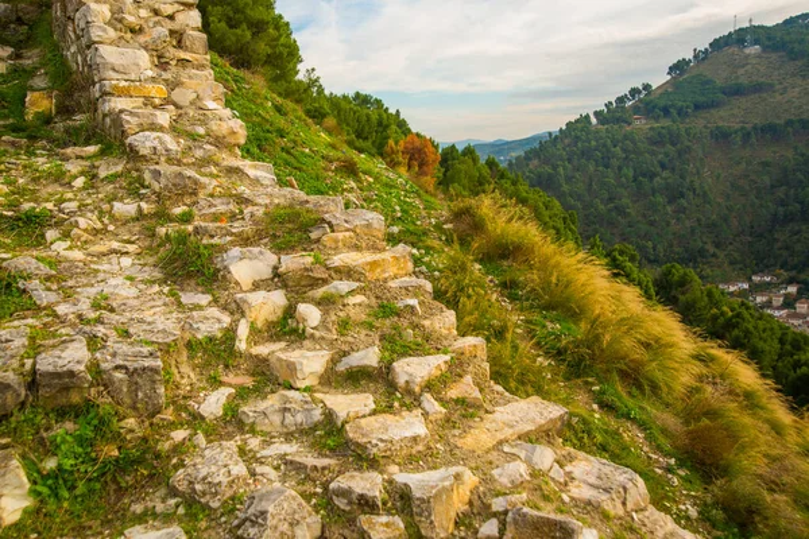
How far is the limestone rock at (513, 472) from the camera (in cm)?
256.1
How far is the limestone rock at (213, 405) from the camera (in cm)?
280.5
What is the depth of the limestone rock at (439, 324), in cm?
388.1
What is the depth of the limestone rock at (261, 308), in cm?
357.2
